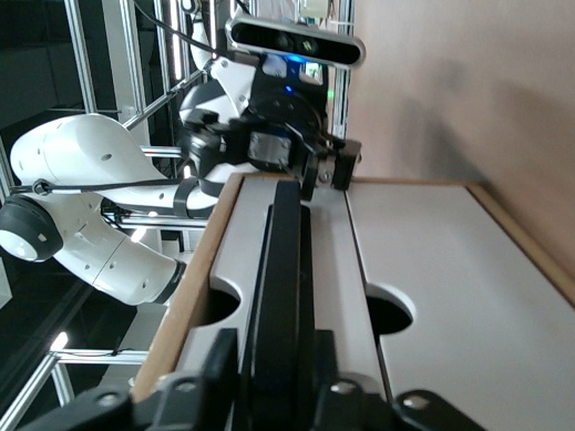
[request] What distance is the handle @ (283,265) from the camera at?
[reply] The camera is 18.8 cm from the handle @ (283,265).
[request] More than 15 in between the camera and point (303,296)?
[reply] No.
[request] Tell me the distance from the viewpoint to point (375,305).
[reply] 21.3 cm from the camera.
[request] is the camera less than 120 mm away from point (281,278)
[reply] No.
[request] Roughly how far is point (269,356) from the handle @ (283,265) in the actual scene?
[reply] They're about 5.1 cm apart.
